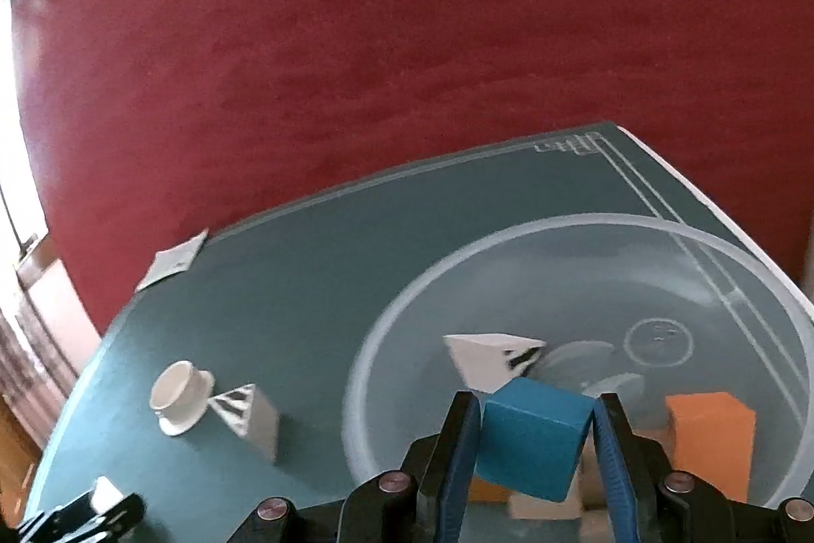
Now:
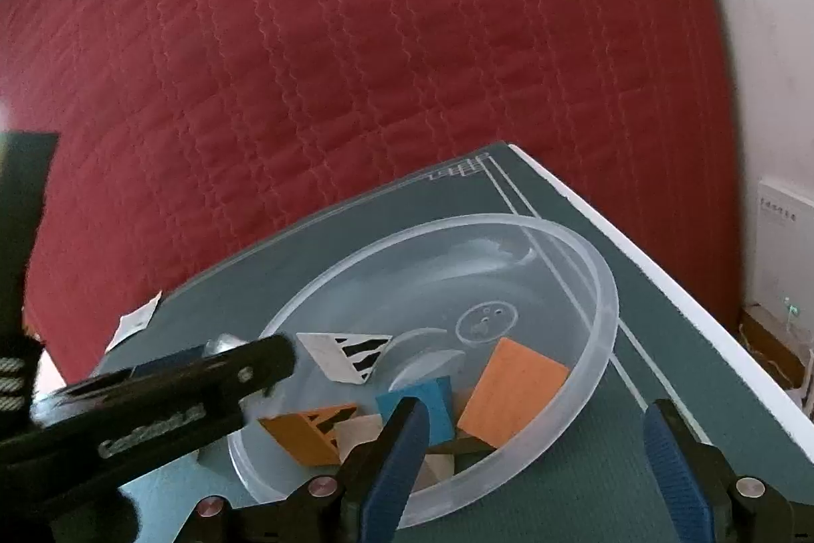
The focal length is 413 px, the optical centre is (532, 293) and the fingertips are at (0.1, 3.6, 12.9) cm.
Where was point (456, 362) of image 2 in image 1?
[634, 386]
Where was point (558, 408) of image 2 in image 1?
[800, 474]
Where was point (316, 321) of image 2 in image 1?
[451, 310]
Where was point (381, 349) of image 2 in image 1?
[536, 359]
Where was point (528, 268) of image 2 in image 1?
[698, 287]
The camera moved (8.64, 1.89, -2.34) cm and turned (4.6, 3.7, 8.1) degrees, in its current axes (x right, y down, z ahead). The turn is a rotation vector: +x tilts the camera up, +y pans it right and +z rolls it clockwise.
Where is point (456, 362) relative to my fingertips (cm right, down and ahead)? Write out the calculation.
Match in image 1: (634, 386)
Lens distortion: small
Corrected for the turn = (634, 386) rotated by (-4.6, -3.7, -8.1) degrees = (622, 406)
Parallax in x = 622 - 456 = 166 px
Pixels from centre = 622 - 532 = 90 px
Depth = (focal length * move right - pixels from centre * move ahead) / parallax = (413 * 8.64 - 90 * (-2.34)) / 166 = (3568.32 - (-210.6)) / 166 = 3778.92 / 166 = 22.8 cm
Right of the camera = (x - centre x) * depth / focal length = (456 - 532) * 22.8 / 413 = -4.2 cm
Down from the camera = (y - centre y) * depth / focal length = (362 - 293) * 22.8 / 413 = 3.8 cm
From the fingertips = (right, down, depth) - fingertips = (-4.2, 3.8, 22.8) - (0.1, 3.6, 12.9) = (-4.3, 0.2, 9.9) cm
If I closed now, would that point be between the fingertips? no
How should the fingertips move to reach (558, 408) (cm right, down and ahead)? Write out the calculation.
Match in image 1: (800, 474)
Lens distortion: too large to triangulate
Estimated depth: about 13.9 cm
Right of the camera = (x - centre x) * depth / focal length = (558 - 532) * 13.9 / 413 = 0.9 cm
Down from the camera = (y - centre y) * depth / focal length = (408 - 293) * 13.9 / 413 = 3.9 cm
From the fingertips = (right, down, depth) - fingertips = (0.9, 3.9, 13.9) - (0.1, 3.6, 12.9) = (0.8, 0.3, 1.0) cm
If I closed now, would that point be between the fingertips? maybe
